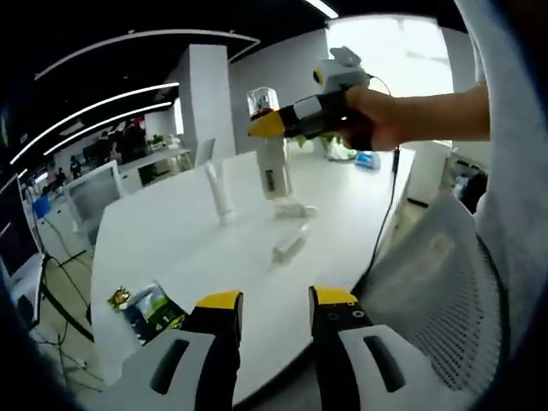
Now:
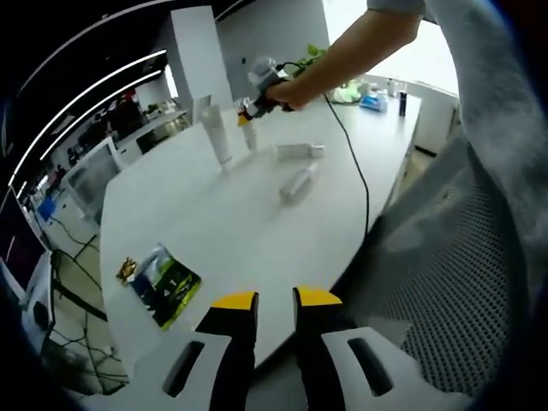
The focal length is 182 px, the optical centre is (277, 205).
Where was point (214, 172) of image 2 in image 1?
[212, 221]
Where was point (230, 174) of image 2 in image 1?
[228, 226]
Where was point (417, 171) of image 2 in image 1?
[409, 223]
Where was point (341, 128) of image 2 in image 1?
[335, 185]
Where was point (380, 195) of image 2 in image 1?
[365, 255]
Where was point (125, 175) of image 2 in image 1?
[124, 202]
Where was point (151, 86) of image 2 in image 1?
[160, 116]
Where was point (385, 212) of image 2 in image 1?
[372, 270]
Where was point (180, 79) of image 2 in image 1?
[188, 116]
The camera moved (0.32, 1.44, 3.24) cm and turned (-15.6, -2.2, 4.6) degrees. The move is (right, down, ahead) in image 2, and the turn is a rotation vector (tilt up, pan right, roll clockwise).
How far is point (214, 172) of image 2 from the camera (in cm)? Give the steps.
In image 1: (212, 221)
Lens distortion: small
Without the rotation = (212, 221) rotated by (15.6, 2.2, -4.6) degrees = (219, 176)
Parallax in x = 219 - 214 = 5 px, too small to triangulate
Estimated depth ≈ 48.8 cm
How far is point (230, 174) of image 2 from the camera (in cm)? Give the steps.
In image 1: (228, 226)
Lens distortion: small
Without the rotation = (228, 226) rotated by (15.6, 2.2, -4.6) degrees = (235, 180)
Parallax in y = 180 - 174 = 6 px, too small to triangulate
Estimated depth ≈ 46.5 cm
